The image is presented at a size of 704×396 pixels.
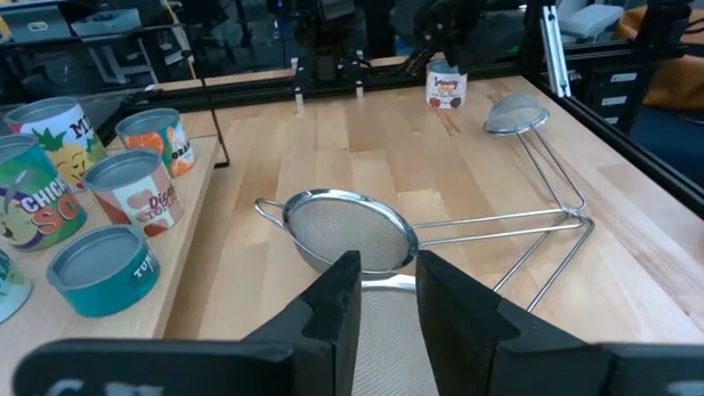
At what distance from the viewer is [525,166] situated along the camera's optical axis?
1.463 ft

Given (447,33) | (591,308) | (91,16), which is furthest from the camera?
(91,16)

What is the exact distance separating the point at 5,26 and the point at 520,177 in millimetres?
2205

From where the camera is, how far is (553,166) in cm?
44.4

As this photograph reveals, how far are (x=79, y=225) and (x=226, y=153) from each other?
210mm

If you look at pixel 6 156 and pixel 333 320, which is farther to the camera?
pixel 6 156

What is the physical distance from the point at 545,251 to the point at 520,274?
0.04 metres

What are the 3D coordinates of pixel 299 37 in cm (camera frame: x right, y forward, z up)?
(-8.6, 60.3, 26.3)

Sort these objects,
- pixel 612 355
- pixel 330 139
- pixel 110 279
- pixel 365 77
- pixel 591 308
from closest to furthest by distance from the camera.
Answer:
pixel 612 355 → pixel 110 279 → pixel 591 308 → pixel 330 139 → pixel 365 77

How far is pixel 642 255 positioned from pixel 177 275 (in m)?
0.40

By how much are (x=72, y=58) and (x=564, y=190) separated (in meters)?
3.32

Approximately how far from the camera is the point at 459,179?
43.6 cm

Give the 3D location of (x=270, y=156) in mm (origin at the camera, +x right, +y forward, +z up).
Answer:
(-113, 515, 57)

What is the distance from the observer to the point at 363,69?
677 millimetres

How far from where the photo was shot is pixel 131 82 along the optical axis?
2.47 m

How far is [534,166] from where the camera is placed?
0.44 m

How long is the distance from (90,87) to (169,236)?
10.074 feet

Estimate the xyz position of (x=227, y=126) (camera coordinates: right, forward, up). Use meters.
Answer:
(-0.205, 0.608, 0.118)

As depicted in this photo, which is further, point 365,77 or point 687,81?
point 687,81

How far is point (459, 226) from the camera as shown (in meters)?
0.38

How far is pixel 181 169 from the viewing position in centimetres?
41.1

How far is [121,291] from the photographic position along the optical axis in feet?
0.85

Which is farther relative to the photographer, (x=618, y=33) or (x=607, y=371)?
(x=618, y=33)
